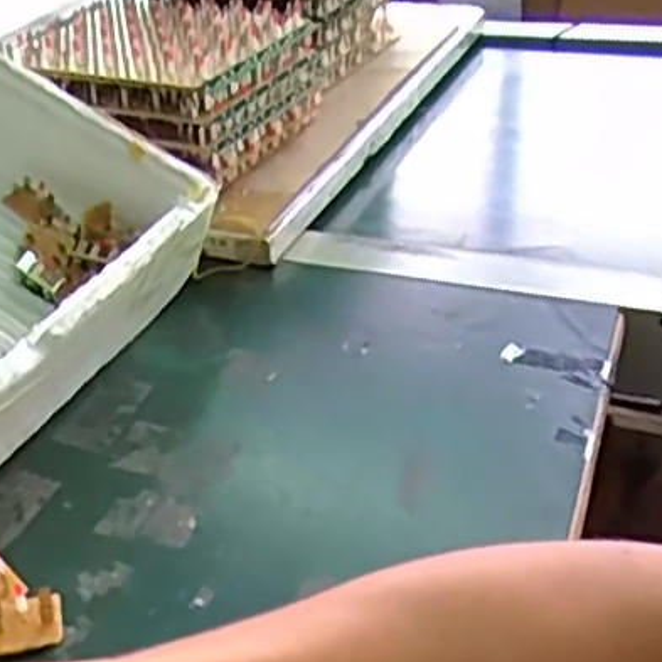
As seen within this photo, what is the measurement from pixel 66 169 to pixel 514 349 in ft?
0.906

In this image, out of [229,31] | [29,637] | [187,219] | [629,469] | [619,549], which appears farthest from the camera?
[629,469]

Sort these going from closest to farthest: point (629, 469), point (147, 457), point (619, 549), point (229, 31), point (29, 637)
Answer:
point (619, 549) → point (29, 637) → point (147, 457) → point (229, 31) → point (629, 469)

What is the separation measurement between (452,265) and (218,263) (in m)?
0.143

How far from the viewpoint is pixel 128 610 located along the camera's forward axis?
403 millimetres

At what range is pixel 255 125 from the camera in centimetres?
63.8

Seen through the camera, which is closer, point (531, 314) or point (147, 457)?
point (147, 457)

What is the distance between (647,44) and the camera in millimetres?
915

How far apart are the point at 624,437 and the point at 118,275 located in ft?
1.605

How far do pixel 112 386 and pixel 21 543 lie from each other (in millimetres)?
110

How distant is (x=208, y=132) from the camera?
60.0cm

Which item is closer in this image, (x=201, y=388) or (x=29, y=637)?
(x=29, y=637)

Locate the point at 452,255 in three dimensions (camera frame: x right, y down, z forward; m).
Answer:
(0.074, -0.047, 0.613)

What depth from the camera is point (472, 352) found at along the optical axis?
1.737ft

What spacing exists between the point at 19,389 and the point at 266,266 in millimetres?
217

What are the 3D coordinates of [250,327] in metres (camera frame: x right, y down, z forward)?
(-0.048, -0.002, 0.589)

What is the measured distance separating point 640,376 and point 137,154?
308mm

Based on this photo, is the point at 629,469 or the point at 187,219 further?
the point at 629,469

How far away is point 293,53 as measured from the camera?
2.173 feet

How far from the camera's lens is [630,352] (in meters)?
0.569

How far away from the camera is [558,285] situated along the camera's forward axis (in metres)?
0.601

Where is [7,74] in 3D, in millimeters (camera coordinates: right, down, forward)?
(-188, -149, 560)

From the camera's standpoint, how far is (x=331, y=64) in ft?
2.580
